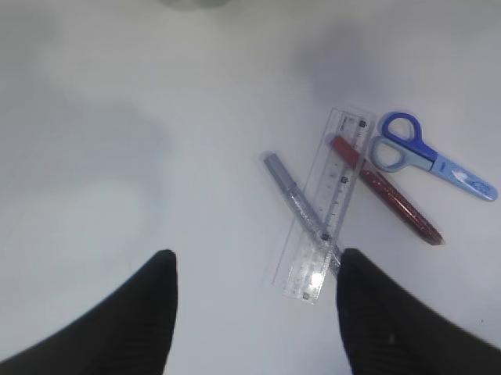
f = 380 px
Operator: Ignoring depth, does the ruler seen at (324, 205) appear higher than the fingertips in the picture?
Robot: Yes
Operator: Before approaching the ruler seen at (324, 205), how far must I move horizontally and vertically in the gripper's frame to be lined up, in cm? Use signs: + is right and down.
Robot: [5.9, 6.9]
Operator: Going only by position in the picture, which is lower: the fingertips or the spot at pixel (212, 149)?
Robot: The fingertips
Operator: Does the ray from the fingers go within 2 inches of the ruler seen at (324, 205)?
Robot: No
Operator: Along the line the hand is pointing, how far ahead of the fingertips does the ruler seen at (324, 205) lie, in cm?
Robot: 19.6
